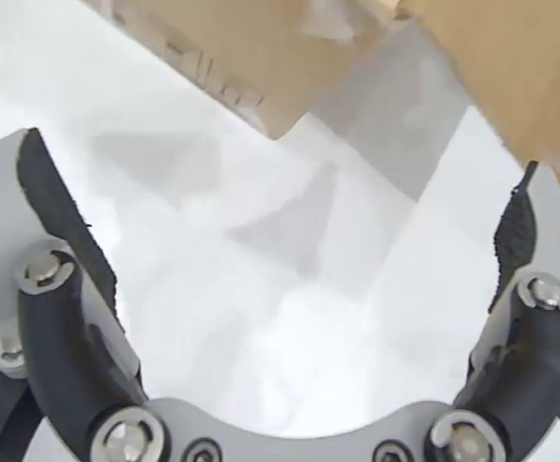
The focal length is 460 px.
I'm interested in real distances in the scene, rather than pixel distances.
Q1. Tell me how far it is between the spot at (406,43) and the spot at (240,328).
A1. A straight line from the spot at (406,43) to the spot at (240,328) would be 219 mm long.

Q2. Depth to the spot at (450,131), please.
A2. The spot at (450,131) appears at a camera distance of 305 mm.

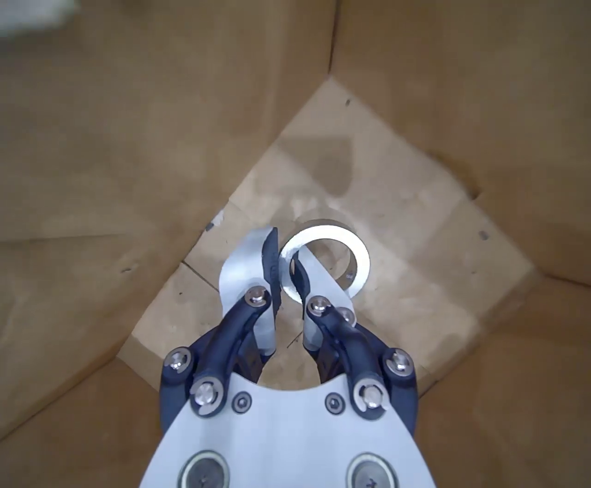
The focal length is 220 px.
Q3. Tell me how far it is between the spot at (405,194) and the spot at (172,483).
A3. A straight line from the spot at (405,194) to the spot at (172,483) would be 179 mm long.

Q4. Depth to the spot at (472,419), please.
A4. The spot at (472,419) appears at a camera distance of 130 mm.

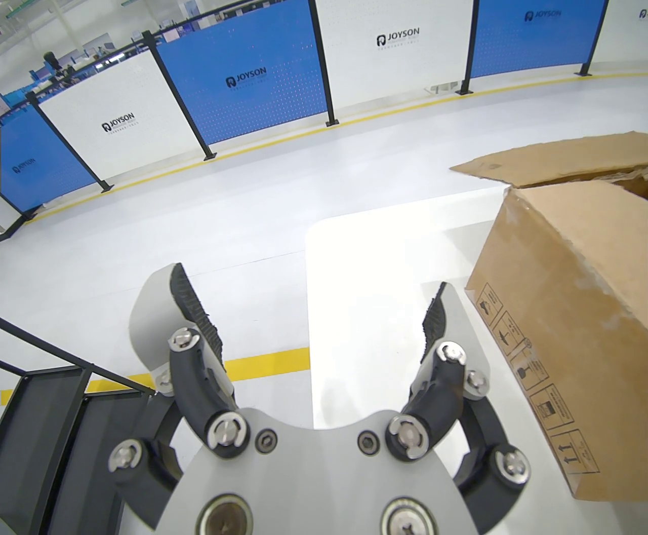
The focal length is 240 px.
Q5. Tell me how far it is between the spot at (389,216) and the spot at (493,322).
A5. A straight line from the spot at (389,216) to the spot at (493,322) would be 259 mm long.

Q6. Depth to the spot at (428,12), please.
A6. The spot at (428,12) appears at a camera distance of 1975 mm.

